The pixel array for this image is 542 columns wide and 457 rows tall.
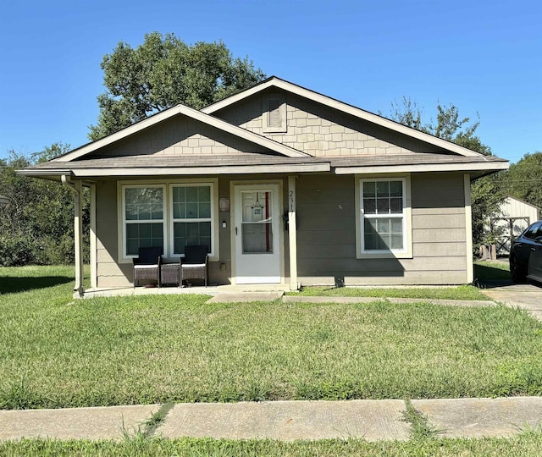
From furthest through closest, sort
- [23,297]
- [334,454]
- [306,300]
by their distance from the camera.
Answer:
[23,297]
[306,300]
[334,454]

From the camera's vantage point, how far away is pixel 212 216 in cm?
1007

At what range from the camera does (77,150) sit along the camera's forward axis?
9414mm

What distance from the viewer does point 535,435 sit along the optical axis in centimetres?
308

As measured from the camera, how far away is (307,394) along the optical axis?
3.84 meters

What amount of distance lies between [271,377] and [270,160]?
5.54 metres

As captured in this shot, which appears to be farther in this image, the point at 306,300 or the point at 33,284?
the point at 33,284

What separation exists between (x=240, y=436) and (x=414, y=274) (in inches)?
294

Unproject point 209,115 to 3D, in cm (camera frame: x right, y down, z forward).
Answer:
(-128, -235, 976)

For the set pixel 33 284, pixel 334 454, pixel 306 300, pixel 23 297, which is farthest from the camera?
pixel 33 284

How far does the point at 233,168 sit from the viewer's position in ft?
28.6

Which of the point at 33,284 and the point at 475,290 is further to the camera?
the point at 33,284

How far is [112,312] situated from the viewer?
289 inches

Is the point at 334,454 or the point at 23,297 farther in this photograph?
the point at 23,297

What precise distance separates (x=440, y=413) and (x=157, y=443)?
6.71 ft

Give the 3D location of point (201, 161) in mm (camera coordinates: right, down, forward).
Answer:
(-1364, -1314, 9156)

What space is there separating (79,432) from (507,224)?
2564 cm

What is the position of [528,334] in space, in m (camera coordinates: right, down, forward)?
(3.03, 1.25, 5.52)

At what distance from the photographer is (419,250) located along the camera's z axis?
9891 millimetres

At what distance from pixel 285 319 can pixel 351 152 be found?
510 centimetres

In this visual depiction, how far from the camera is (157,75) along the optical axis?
94.4 ft

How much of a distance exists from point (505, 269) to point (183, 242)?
421 inches

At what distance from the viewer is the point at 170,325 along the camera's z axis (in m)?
6.35
